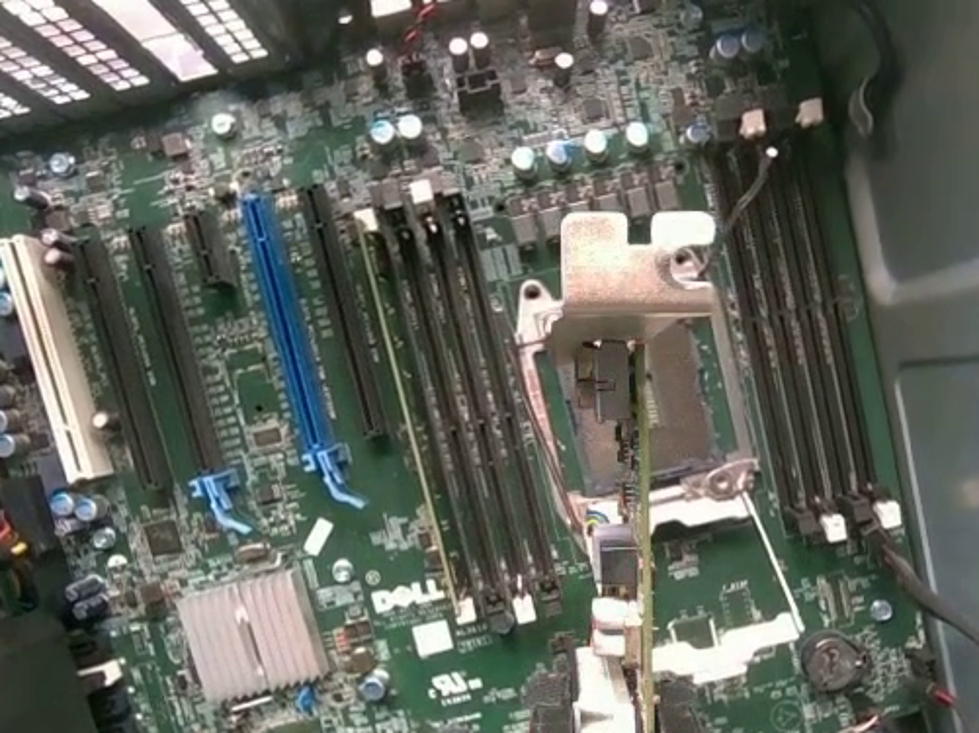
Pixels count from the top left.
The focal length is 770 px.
Which way should I slide the crop box to centre the motherboard at <290, 403>, left or right? Answer: Left
If this photo were flipped top to bottom, which half would the part of the motherboard at <290, 403> appear in, right or left? Answer: Left
If the robot was trying to centre the finned bare-metal heatsink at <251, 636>, did its aim overshoot to the right? Answer: Yes
